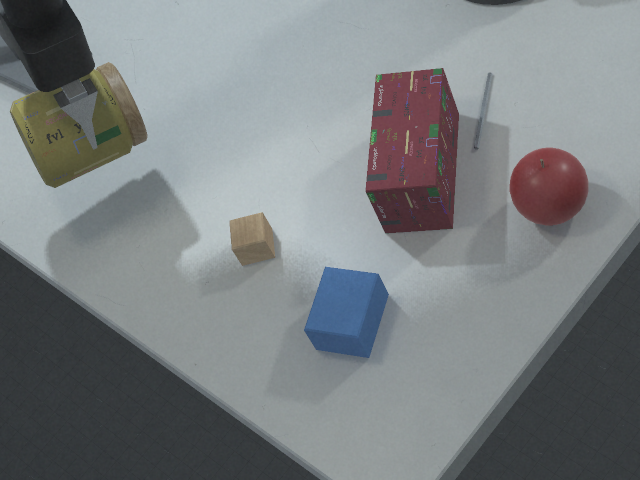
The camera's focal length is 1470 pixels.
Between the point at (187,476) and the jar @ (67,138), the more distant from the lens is the point at (187,476).
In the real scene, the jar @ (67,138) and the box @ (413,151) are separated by 0.30 m, point to point.
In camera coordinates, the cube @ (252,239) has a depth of 1.31 m.
